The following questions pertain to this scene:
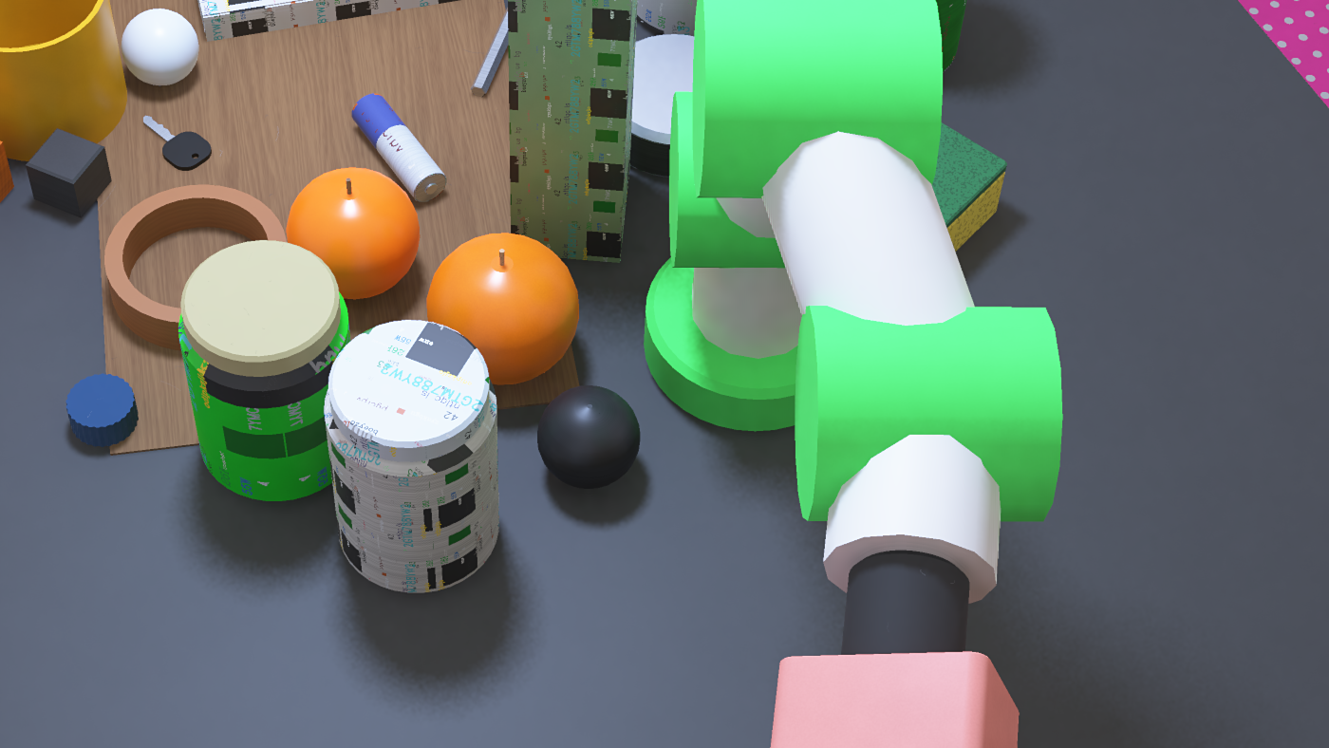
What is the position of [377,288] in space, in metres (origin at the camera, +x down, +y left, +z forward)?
(-0.045, 0.149, 1.250)

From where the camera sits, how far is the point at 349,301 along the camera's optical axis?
1275 millimetres

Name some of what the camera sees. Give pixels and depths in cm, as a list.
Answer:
- cap [102, 410]: 120.5 cm
- key [181, 146]: 133.2 cm

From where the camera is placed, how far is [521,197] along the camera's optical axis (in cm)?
126.1

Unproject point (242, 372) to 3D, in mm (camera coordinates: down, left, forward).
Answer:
(-1, 195, 1111)

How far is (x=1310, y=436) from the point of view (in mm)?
1250

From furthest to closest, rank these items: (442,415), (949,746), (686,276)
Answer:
(686,276) → (442,415) → (949,746)

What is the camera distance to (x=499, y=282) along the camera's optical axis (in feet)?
3.924

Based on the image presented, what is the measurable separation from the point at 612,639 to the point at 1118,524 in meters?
0.265

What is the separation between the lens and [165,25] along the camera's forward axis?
1.334 metres

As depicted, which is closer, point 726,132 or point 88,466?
point 726,132

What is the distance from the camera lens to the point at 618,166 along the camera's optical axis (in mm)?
1237

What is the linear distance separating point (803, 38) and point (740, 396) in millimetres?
310

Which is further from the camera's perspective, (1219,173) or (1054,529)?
(1219,173)

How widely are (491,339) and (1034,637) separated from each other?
0.998 feet

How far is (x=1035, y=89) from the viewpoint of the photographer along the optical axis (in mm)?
1393

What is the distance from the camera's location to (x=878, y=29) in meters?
0.939

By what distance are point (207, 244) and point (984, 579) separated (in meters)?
0.554
